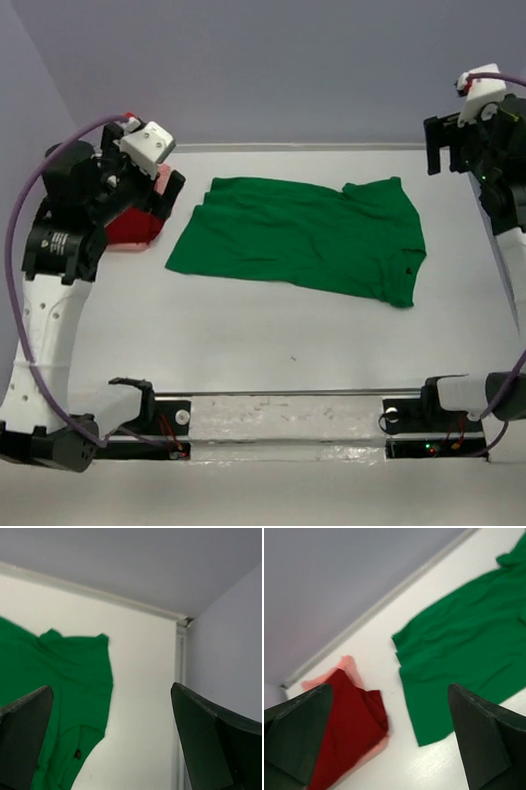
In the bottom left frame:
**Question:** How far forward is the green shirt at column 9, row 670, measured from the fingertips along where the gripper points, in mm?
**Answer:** 217 mm

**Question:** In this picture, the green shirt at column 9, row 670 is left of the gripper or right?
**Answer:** Left

